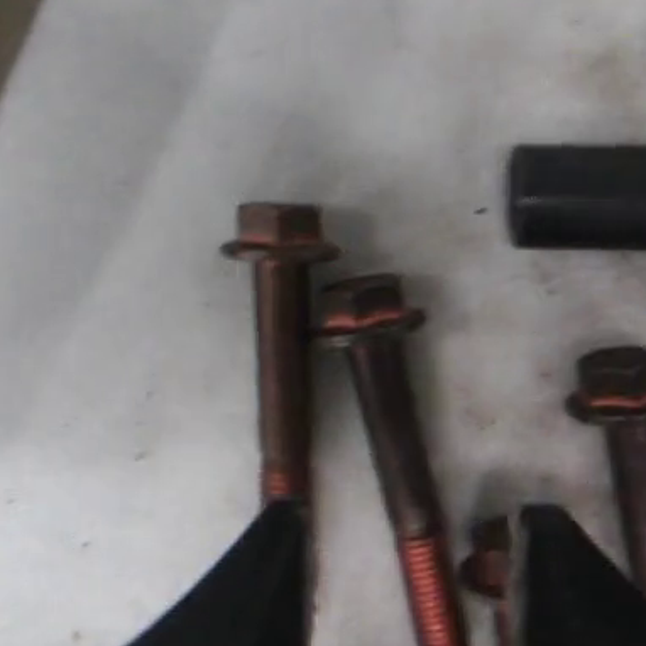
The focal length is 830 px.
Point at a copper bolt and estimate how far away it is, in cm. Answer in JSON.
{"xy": [281, 235], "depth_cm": 13.6}
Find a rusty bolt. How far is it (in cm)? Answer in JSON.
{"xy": [487, 569], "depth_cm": 14.9}
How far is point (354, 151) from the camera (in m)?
0.150
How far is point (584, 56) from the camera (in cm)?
14.7
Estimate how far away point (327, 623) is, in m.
0.159
